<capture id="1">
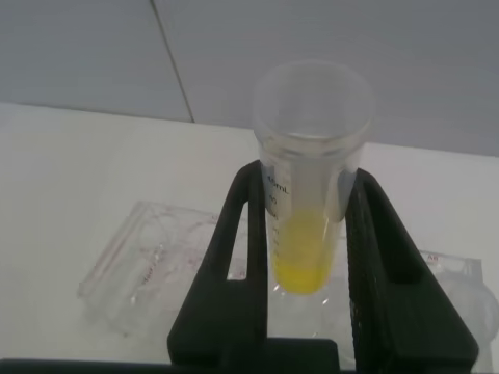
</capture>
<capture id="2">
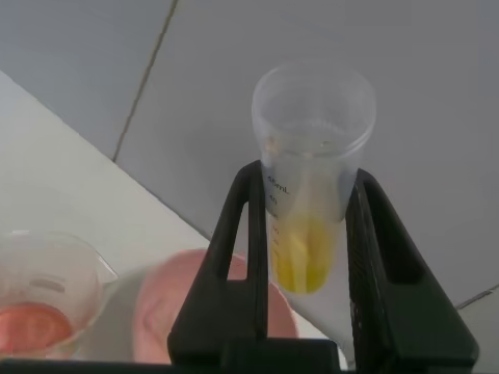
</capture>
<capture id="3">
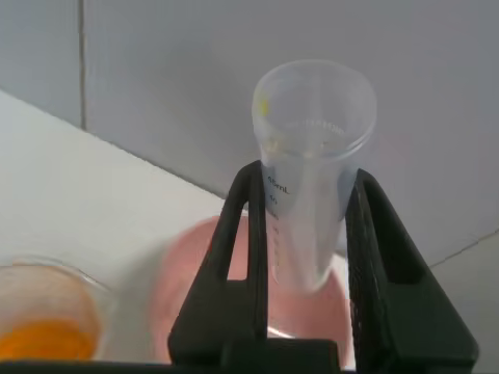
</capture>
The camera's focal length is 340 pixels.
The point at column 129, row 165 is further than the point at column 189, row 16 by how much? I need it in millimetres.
Around 117 millimeters
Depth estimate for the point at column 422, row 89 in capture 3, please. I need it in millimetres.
Around 226 millimeters
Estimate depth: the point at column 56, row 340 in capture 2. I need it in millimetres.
Around 275 millimeters
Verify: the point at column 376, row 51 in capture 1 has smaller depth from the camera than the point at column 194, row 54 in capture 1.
Yes
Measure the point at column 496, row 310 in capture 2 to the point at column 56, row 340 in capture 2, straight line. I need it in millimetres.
Around 399 millimeters
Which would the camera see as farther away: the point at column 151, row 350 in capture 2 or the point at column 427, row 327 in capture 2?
The point at column 151, row 350 in capture 2
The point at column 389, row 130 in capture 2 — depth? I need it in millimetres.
Around 280 millimeters
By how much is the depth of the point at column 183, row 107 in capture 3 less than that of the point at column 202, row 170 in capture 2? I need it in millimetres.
82 millimeters
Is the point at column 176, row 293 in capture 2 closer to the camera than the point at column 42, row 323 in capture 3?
No
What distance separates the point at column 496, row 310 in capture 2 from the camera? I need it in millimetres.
Around 313 millimeters
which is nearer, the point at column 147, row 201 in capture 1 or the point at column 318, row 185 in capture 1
The point at column 318, row 185 in capture 1
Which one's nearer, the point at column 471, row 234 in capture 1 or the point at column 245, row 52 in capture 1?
The point at column 471, row 234 in capture 1
